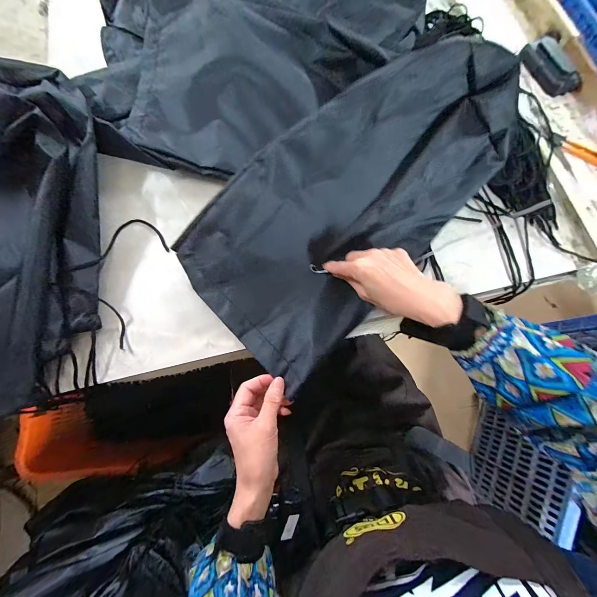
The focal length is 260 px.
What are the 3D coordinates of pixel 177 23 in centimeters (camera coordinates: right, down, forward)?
(-18.6, -42.2, 40.4)

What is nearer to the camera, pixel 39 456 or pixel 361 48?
pixel 361 48

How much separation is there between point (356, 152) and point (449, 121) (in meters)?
0.112

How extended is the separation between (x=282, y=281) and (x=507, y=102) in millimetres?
328

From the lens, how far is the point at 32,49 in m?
0.517

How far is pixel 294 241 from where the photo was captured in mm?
366

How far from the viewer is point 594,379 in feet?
0.784

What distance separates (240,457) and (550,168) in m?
0.605

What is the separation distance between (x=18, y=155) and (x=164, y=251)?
0.206 m

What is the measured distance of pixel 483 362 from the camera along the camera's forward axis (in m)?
0.274

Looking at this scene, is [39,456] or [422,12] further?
[39,456]

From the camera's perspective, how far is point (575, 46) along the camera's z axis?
42.7cm

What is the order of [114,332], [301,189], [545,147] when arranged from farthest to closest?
[545,147], [114,332], [301,189]

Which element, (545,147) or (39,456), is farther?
(39,456)

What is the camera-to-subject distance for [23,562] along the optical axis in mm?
517

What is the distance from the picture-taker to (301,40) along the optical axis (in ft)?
1.299

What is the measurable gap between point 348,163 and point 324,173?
34 mm

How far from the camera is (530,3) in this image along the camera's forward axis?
47.6cm

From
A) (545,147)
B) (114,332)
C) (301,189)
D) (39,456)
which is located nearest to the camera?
(301,189)

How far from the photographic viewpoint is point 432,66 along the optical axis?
0.918ft

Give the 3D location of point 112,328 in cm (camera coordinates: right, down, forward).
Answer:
(-25.8, 4.2, 36.4)

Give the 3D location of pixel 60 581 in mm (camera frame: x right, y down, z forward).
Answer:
(-444, 529, 490)

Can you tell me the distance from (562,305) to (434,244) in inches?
42.49
